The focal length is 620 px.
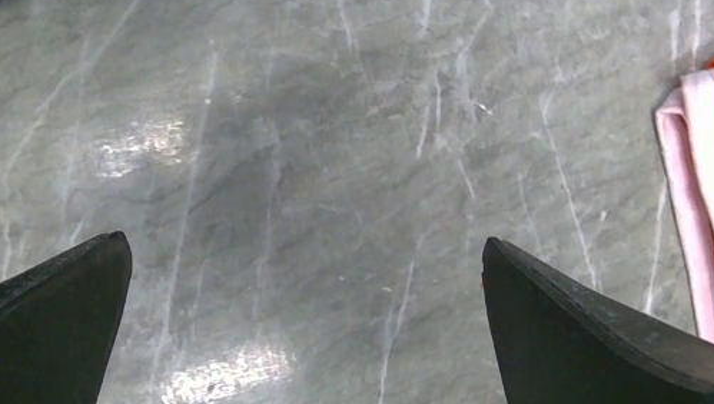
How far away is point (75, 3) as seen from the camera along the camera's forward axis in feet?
0.822

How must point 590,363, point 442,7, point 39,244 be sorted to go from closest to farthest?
point 590,363, point 39,244, point 442,7

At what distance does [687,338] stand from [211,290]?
218 mm

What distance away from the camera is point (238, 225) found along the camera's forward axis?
275mm

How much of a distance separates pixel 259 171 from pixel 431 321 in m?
0.109

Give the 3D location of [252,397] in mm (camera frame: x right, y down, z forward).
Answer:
(-48, 90, 285)

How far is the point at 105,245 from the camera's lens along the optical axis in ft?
0.440

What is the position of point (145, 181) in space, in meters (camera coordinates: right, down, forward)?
(-0.092, -0.009, 0.265)

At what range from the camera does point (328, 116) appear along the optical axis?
27.9 centimetres

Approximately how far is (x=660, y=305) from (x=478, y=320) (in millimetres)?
100

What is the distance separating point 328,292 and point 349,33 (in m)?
0.119

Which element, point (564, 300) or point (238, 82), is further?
point (238, 82)

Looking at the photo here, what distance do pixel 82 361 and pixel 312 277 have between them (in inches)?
6.56

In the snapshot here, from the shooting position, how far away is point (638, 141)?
313 mm

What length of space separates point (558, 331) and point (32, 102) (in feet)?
0.768

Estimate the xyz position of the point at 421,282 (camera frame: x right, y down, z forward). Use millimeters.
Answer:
(30, 38, 297)

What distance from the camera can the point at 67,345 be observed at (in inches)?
4.50

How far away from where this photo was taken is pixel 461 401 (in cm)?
30.7

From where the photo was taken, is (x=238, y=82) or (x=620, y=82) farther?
(x=620, y=82)

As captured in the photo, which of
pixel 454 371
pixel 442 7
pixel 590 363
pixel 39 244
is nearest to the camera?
pixel 590 363

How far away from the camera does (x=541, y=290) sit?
0.111 meters

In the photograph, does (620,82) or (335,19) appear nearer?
(335,19)

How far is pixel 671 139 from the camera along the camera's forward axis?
316 millimetres
